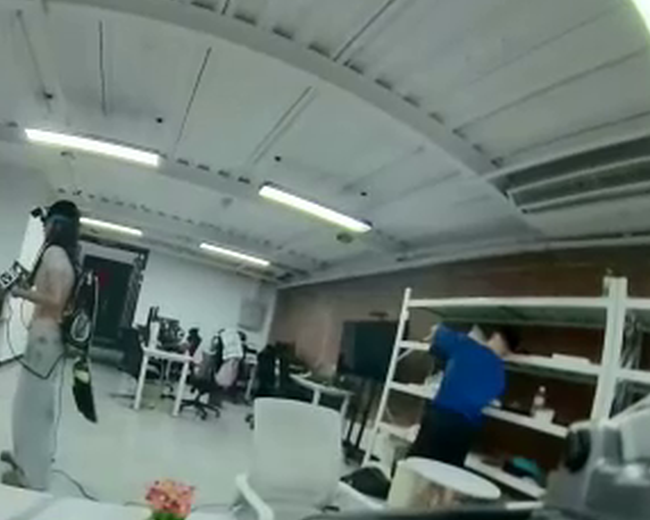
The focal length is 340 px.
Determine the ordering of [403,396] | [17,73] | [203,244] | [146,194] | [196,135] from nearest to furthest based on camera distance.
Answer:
[17,73]
[196,135]
[403,396]
[146,194]
[203,244]

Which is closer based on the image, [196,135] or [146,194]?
[196,135]

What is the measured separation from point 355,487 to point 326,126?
9.951 feet

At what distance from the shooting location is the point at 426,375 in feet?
12.47

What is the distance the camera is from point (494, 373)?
2586mm

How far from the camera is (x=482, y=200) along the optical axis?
360.1 centimetres

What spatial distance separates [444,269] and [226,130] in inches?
113.36

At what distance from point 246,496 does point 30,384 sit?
1256mm

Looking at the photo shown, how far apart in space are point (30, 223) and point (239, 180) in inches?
115.40

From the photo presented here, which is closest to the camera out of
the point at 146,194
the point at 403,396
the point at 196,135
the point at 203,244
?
the point at 196,135

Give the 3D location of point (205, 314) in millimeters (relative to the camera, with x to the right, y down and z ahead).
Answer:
(-2016, 903, 5685)

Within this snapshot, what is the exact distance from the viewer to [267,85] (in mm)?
2525

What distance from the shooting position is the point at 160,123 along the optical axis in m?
2.94

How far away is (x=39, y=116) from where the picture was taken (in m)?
2.63

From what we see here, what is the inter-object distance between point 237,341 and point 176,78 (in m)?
2.94

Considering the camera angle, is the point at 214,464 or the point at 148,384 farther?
the point at 148,384

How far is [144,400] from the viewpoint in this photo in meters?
3.59

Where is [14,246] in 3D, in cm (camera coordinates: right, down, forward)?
(-391.3, -44.9, 334.0)

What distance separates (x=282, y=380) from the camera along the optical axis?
458.6 cm

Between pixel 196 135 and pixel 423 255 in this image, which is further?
pixel 423 255

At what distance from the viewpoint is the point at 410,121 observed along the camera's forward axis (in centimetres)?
248.3

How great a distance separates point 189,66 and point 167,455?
3.00 metres

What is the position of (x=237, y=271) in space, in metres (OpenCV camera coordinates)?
(-1.547, 0.174, 6.205)
